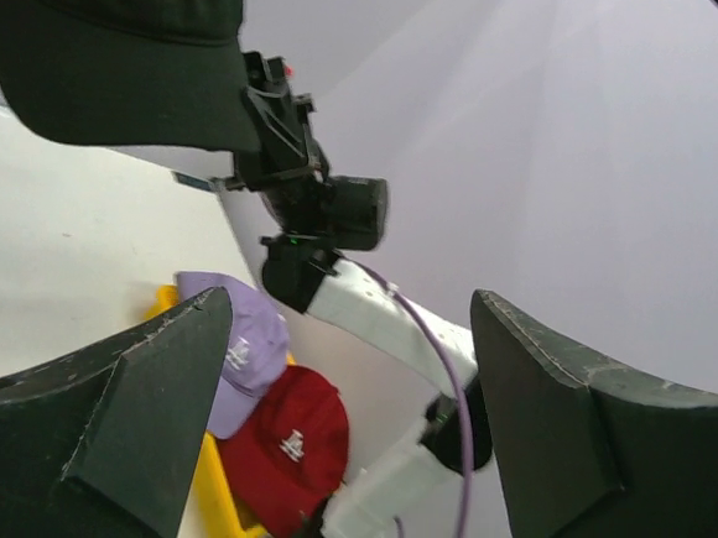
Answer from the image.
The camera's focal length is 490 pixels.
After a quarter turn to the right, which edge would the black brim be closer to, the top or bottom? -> top
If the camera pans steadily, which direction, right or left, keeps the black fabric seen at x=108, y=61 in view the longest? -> left
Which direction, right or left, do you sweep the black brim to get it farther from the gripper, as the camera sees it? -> left
